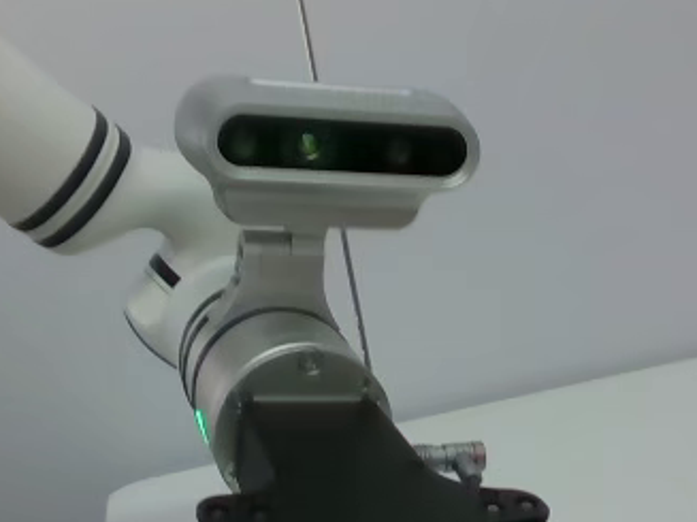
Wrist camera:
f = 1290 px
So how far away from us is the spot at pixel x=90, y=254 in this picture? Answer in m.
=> 0.848
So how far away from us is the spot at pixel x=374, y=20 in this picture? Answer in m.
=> 0.859
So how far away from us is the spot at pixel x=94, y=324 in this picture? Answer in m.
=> 0.855
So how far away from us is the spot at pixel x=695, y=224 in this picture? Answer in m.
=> 0.908
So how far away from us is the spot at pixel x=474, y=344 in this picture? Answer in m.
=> 0.892
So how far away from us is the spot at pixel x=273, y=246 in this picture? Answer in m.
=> 0.458
